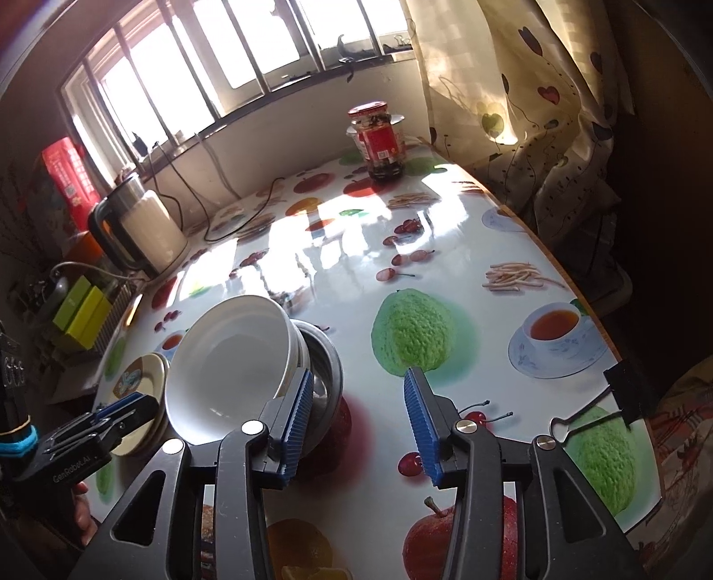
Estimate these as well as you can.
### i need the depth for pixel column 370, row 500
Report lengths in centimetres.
15.3 cm

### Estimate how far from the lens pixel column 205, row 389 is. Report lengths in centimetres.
17.1 cm

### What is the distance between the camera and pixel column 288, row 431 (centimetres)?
7.8 cm

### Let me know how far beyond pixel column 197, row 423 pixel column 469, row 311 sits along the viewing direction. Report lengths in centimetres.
7.9 cm

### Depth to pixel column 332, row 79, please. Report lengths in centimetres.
47.3 cm

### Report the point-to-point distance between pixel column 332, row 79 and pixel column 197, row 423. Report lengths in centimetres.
67.9 cm

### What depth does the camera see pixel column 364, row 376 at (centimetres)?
22.0 cm

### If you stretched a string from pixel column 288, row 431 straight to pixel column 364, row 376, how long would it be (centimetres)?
14.7 cm

